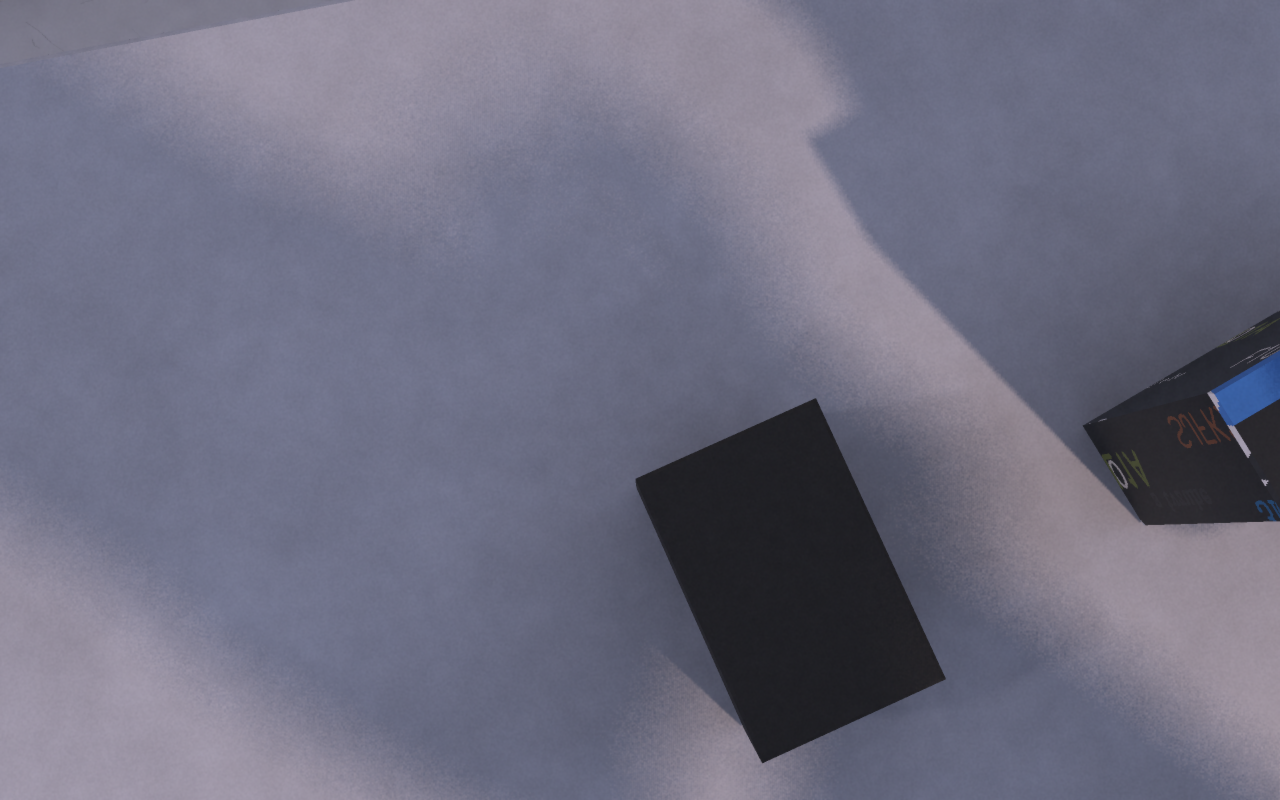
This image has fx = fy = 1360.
How wide do my fingers need to spread to hold the box at (788, 580)?
Options: 24 mm | 41 mm | 70 mm
Answer:
41 mm
Camera-to-box at (788, 580) range?
Options: 443 mm | 276 mm | 108 mm | 172 mm
Answer:
276 mm
Whats the length of the box at (788, 580)
Options: 62 mm | 44 mm
Answer:
62 mm
